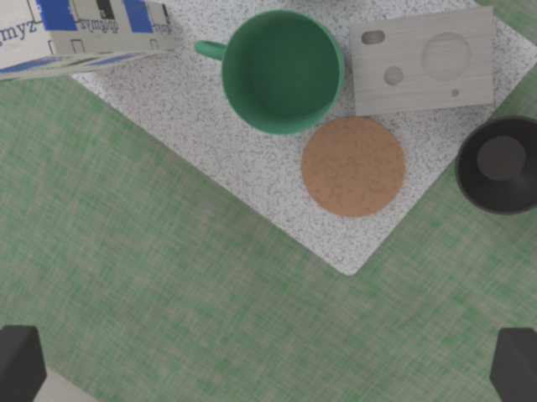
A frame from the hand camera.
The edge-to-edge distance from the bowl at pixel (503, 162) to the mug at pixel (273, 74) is 11.0 cm.
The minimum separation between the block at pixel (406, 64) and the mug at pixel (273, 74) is 0.6 cm.
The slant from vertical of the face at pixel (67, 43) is 0°.
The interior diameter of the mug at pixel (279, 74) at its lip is 9.3 cm.
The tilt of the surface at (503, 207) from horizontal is 68°.
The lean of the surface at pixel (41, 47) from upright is 90°.
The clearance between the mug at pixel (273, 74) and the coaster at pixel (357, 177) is 1.3 cm.
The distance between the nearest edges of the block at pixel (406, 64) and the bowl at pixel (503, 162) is 1.2 cm.
